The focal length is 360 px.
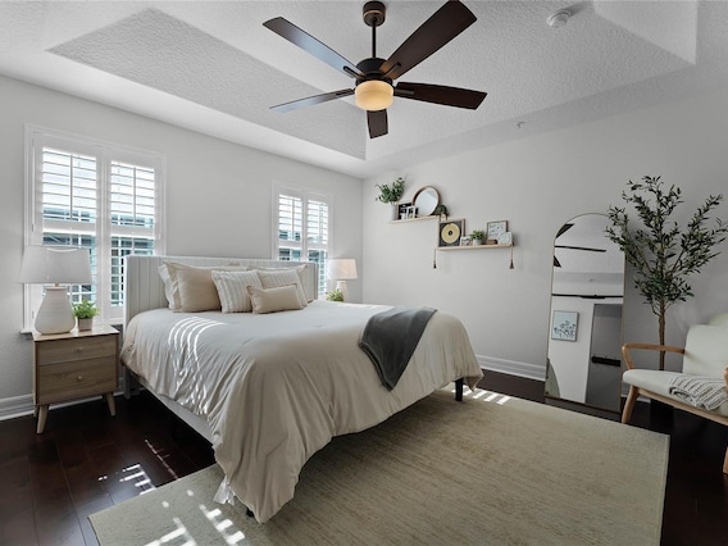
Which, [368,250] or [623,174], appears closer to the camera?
[623,174]

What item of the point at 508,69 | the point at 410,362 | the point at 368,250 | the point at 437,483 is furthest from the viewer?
the point at 368,250

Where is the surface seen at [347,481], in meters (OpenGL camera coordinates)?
(-0.09, -1.14, -1.96)

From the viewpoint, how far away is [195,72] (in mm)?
3076

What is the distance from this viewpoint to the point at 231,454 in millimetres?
1564

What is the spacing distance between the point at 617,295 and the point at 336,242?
354cm

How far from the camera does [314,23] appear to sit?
2580mm

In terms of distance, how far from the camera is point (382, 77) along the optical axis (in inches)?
87.8

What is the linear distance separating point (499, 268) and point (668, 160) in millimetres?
1828

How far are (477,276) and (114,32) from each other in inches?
161

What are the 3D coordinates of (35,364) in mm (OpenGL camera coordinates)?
(-2275, -635, -2522)

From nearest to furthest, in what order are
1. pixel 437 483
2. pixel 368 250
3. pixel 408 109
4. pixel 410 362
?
pixel 437 483
pixel 410 362
pixel 408 109
pixel 368 250

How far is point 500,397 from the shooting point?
325 centimetres

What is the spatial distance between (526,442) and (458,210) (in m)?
2.94

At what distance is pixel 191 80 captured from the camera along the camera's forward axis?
10.2 ft

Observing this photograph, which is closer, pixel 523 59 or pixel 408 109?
pixel 523 59

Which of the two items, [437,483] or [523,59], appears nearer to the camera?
[437,483]

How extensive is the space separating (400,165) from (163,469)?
14.3ft

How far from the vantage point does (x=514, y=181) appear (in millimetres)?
4131

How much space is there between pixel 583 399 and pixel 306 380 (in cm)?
281

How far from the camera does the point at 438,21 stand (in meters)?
1.79

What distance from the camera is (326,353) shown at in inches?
76.3

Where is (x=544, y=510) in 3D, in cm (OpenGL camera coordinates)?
(87, -115, -173)
